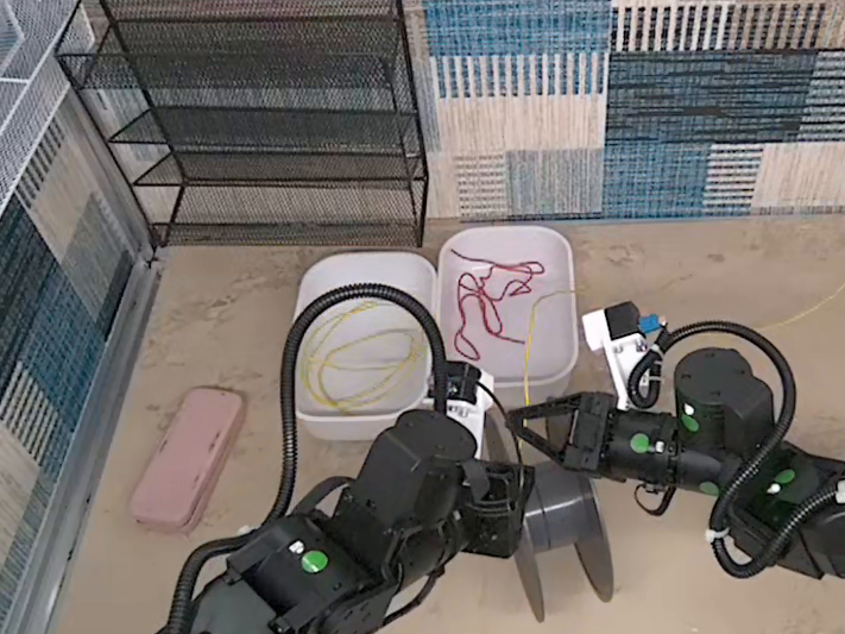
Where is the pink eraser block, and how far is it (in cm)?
(177, 483), 95.5 cm
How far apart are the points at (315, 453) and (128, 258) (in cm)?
46.5
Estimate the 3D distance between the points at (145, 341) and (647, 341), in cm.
68.3
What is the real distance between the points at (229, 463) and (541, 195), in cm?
53.9
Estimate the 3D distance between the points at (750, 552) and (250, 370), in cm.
66.9
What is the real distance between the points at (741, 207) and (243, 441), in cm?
73.6
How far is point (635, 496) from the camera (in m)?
0.731
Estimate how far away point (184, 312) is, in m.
1.146
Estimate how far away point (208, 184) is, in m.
1.182
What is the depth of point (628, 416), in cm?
72.8
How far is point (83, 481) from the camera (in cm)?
101.8
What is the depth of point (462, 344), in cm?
109.6
